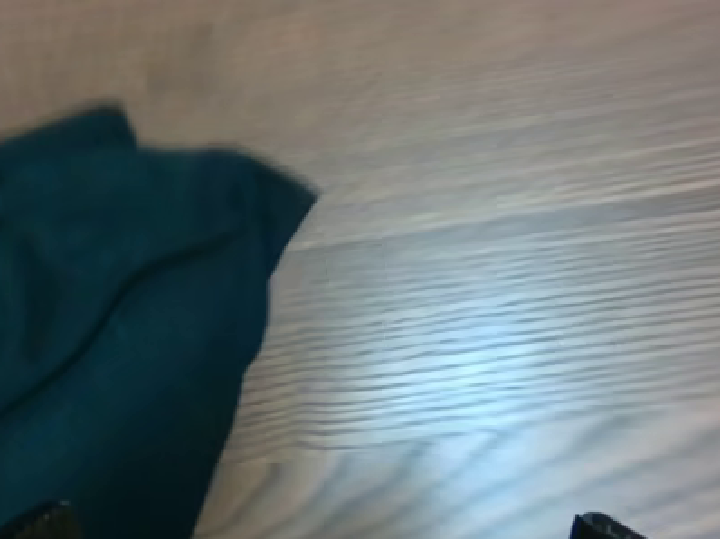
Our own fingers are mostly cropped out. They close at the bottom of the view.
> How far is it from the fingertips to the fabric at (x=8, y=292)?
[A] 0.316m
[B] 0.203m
B
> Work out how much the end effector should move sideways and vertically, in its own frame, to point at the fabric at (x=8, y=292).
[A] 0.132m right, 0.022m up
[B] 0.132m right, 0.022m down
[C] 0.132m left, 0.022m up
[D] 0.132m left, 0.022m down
D
